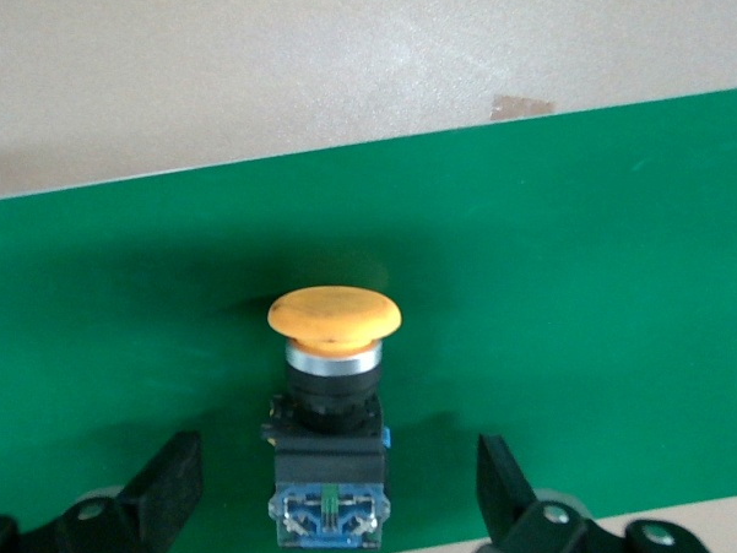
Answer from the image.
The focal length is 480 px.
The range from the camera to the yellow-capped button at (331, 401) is 13.3 centimetres.
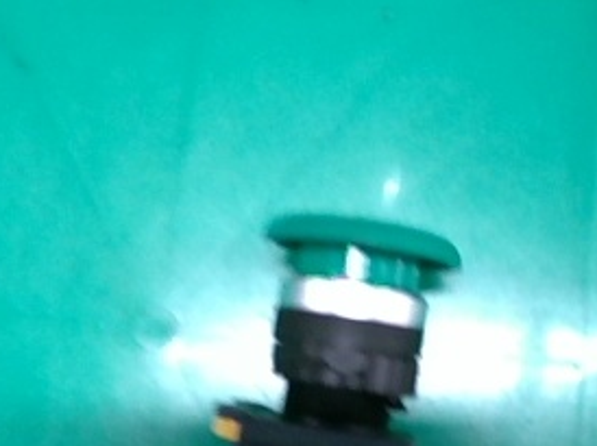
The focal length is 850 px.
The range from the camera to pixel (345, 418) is 15.6 centimetres.
